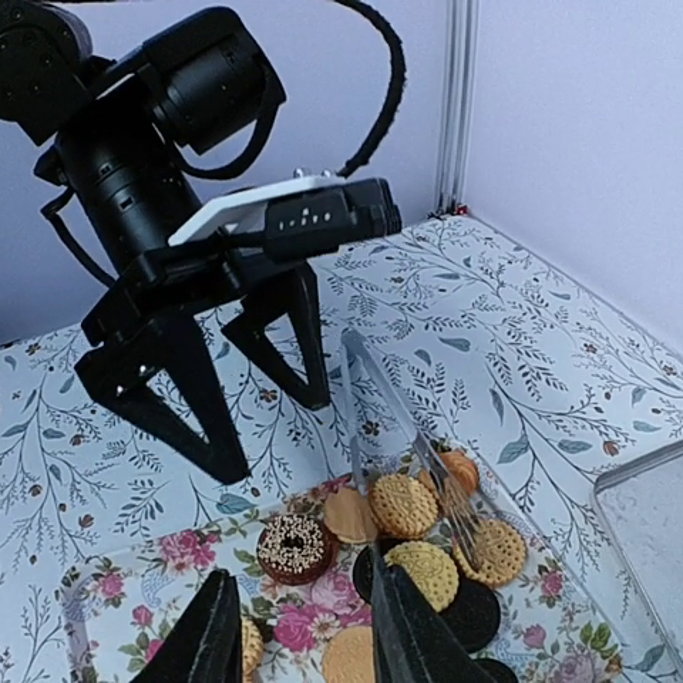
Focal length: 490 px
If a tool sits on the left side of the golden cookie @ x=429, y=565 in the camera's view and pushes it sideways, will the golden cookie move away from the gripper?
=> Yes.
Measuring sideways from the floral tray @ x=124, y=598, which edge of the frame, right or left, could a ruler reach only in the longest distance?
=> Right.
